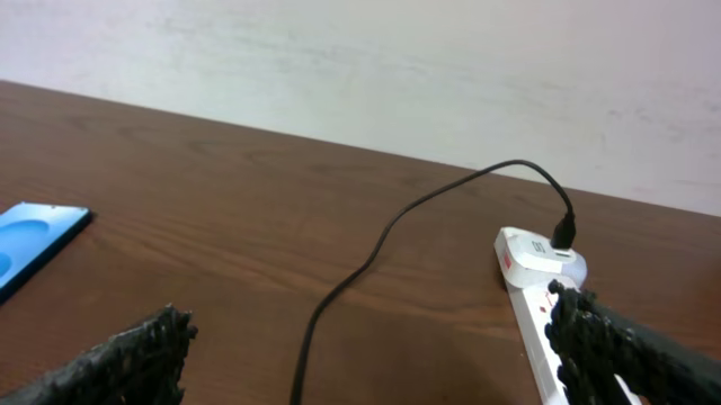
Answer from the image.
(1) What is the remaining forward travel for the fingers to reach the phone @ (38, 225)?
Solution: Approximately 9.0 in.
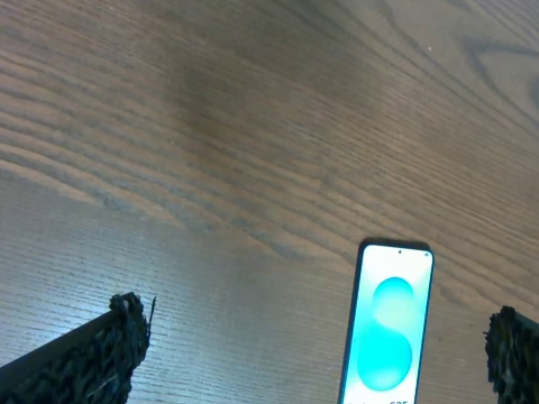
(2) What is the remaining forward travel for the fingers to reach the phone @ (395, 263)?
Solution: Approximately 7.7 in.
